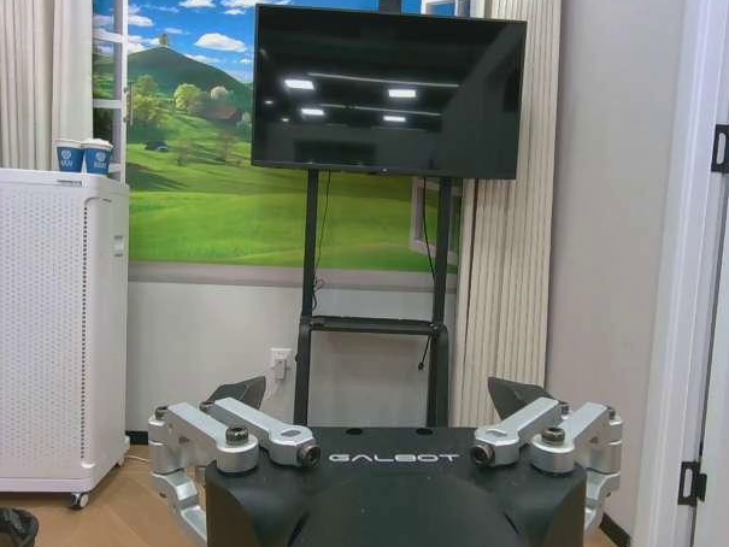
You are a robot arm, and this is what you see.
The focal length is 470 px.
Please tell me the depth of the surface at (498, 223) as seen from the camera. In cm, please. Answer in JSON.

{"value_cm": 187.2}

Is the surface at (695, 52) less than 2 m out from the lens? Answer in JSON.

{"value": true}

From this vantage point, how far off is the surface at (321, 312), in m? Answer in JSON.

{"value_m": 1.980}

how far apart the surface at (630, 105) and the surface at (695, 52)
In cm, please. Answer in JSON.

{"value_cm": 31.1}

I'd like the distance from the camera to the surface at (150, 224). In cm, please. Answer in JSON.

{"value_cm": 188.8}

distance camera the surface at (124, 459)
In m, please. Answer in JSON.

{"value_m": 1.801}

